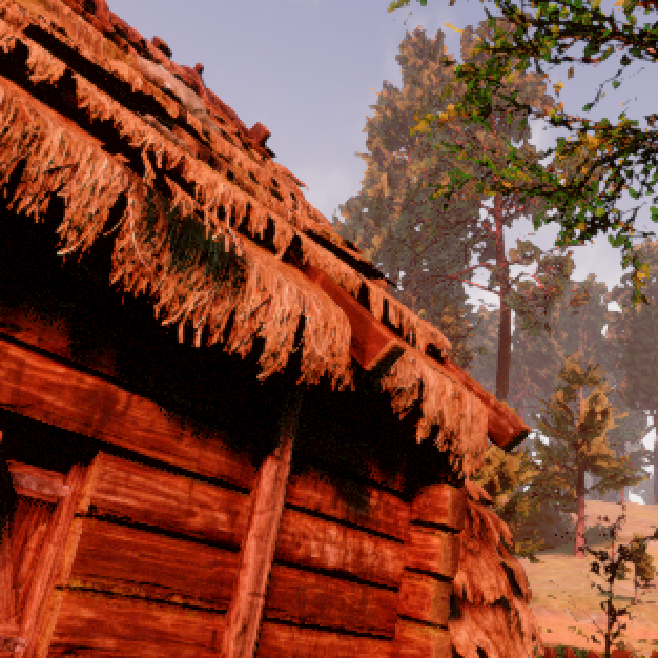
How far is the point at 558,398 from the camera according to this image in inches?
2414

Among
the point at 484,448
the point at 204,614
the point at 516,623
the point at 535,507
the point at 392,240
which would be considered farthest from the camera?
the point at 392,240

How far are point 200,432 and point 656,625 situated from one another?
3970 cm

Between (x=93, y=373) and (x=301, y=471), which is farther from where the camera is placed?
(x=301, y=471)

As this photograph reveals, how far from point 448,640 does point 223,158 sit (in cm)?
435

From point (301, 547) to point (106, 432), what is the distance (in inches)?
73.1

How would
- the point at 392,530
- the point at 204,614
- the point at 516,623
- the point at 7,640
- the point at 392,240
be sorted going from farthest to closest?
the point at 392,240, the point at 516,623, the point at 392,530, the point at 204,614, the point at 7,640

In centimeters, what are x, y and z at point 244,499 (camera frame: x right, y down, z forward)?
(-58, 110, 438)

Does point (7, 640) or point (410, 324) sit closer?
point (7, 640)

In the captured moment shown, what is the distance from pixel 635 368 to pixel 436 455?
8681cm

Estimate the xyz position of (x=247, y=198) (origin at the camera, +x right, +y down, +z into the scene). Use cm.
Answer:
(-61, -93, 471)

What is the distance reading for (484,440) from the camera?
6.13 meters

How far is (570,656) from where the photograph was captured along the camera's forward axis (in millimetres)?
12057

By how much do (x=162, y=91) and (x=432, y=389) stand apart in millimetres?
3634

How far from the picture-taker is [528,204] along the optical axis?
75.4 metres

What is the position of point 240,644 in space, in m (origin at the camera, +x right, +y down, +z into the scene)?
(-0.57, 1.92, 4.14)

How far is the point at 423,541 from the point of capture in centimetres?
572

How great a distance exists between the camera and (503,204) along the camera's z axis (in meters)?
76.4

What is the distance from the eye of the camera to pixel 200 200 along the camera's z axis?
14.0ft

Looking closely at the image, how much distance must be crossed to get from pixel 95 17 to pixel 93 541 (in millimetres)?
5835

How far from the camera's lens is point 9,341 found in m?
3.18

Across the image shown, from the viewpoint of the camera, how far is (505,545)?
8.71 metres

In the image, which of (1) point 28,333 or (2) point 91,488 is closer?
(1) point 28,333
